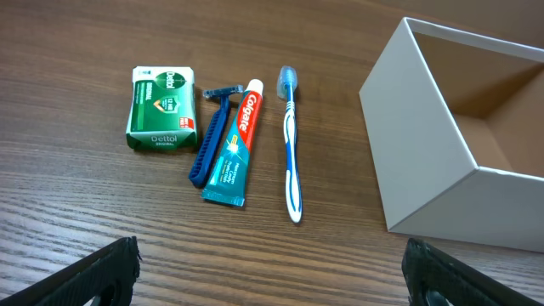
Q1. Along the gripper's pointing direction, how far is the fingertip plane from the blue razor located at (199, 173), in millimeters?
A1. around 128mm

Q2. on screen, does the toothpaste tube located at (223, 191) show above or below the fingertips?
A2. above

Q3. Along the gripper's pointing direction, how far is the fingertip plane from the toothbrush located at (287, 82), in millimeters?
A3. around 240mm

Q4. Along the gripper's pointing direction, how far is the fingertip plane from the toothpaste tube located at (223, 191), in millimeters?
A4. around 119mm

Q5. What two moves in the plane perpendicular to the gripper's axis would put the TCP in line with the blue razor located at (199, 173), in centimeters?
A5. left 6cm, down 4cm

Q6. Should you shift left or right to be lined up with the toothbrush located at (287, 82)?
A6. right

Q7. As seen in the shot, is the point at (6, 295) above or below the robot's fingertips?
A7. below

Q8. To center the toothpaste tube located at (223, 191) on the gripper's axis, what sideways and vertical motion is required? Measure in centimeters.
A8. left 4cm, down 6cm

